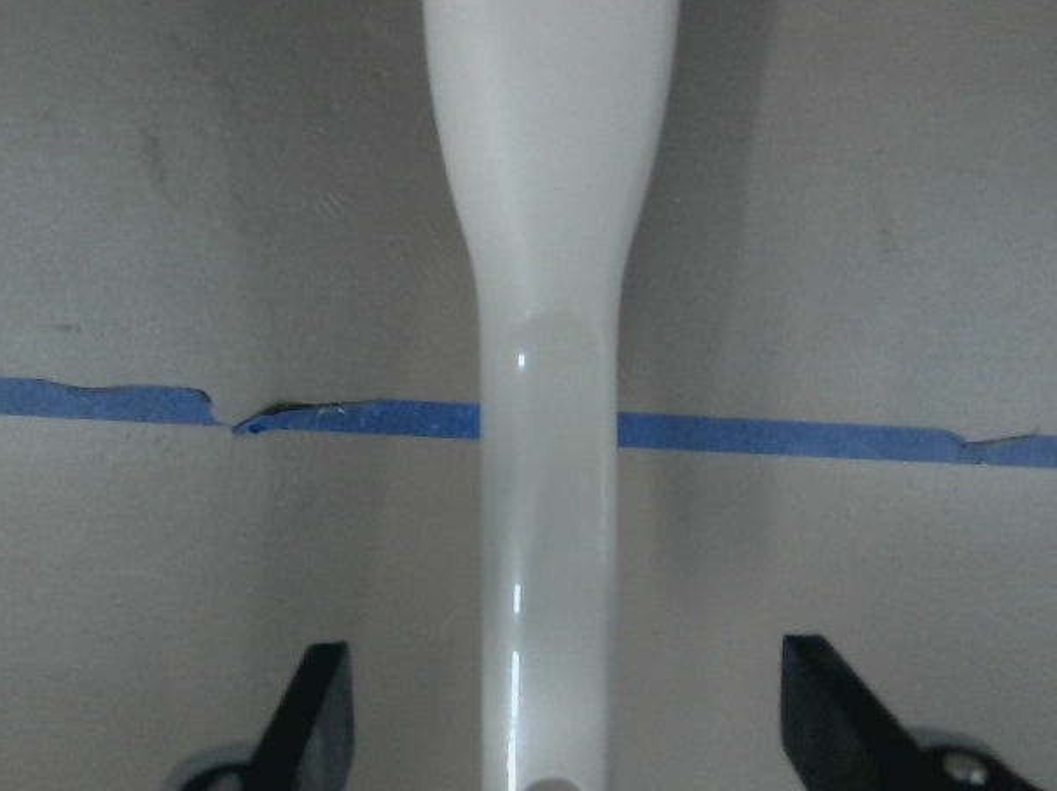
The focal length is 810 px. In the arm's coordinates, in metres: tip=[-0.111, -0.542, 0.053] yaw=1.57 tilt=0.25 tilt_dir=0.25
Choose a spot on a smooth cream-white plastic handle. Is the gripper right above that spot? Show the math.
Smooth cream-white plastic handle: at (551, 44)
Spot straight below the gripper: (561, 666)
Error right in the picture: about -0.002 m
Error up in the picture: about 0.114 m
Picture right, in the arm's axes = (cos(yaw), sin(yaw)) = (cos(1.57), sin(1.57)) = (0.001, 1.000)
Picture up, in the arm's axes = (-sin(yaw), cos(yaw)) = (-1.000, 0.001)
Move = error right * picture right + error up * picture up = -0.002 * (0.001, 1.000) + 0.114 * (-1.000, 0.001) = (-0.114, -0.002) m
Target = tip + move = (-0.111, -0.542) + (-0.114, -0.002) = (-0.225, -0.544) m
Length of the move = sqrt((-0.114)^2 + (-0.002)^2) = 0.114 m
Lined up (within 0.02 m)? 0.114 >= 0.02, so no
